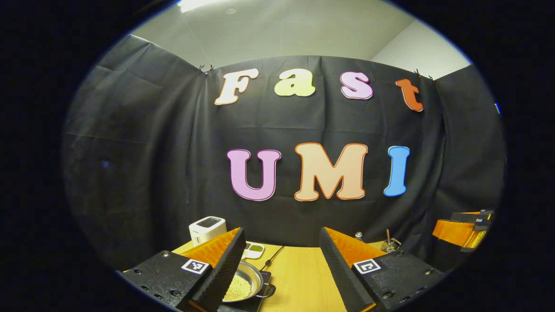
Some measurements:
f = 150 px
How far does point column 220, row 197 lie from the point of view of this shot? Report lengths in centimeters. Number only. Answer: 79.0
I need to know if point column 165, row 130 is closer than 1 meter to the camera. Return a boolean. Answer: True
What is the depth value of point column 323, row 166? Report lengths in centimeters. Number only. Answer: 65.1
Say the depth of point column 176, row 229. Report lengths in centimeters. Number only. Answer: 69.9
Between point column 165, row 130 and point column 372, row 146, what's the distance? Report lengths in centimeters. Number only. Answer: 112.4
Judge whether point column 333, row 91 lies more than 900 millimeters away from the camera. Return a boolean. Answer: False
